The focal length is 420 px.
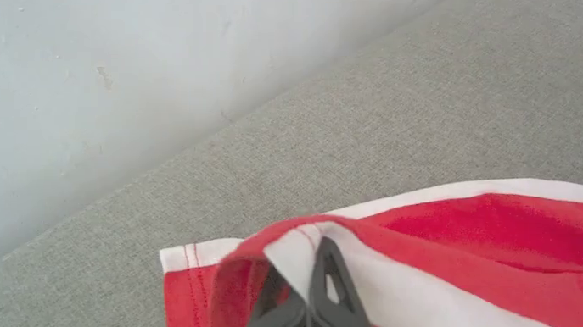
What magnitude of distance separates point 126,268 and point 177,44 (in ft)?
0.62

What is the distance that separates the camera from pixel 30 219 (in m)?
0.34

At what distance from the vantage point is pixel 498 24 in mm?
358

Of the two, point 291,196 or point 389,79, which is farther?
point 389,79

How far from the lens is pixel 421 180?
244 millimetres

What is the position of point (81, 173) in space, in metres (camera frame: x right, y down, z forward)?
(-0.170, 0.008, 0.351)

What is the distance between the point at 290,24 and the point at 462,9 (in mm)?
158

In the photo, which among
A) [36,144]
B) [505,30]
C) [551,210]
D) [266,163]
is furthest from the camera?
[505,30]

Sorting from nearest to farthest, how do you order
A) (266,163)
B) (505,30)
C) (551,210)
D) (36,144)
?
(551,210) < (266,163) < (36,144) < (505,30)

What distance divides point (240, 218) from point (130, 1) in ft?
0.54

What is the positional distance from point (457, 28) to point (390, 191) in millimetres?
193

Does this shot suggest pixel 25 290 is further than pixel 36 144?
No

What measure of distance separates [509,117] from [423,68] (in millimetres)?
73

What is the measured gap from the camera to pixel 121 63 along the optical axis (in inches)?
12.26

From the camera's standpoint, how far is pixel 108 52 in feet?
0.98

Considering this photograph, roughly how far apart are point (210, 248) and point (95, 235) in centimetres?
6.4

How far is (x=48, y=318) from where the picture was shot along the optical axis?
19.9 cm

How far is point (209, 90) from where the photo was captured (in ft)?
1.28

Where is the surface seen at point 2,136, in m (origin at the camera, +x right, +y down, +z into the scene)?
(-0.189, -0.017, 0.286)

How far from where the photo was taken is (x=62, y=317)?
0.20m

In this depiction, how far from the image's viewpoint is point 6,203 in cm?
32.0

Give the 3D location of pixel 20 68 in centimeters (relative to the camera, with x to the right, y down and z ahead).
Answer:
(-16.4, -5.7, 26.6)

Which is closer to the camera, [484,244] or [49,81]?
[484,244]
